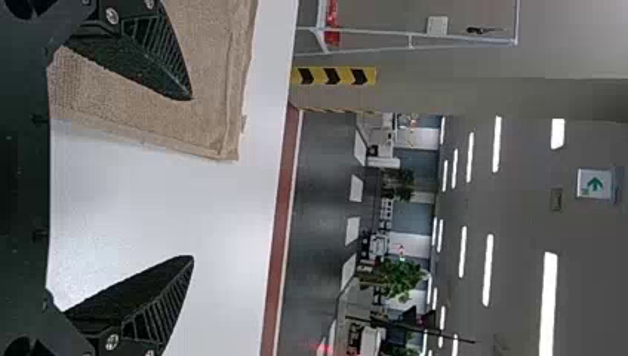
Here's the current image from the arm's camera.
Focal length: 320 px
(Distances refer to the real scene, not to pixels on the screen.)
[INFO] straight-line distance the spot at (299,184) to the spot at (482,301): 4.9 m
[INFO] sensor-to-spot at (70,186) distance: 0.2 m
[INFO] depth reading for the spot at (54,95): 0.2 m
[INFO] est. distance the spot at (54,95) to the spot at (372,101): 2.5 m
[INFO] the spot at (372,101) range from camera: 2.6 m
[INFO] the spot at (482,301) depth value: 6.2 m
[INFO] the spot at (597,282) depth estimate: 2.7 m
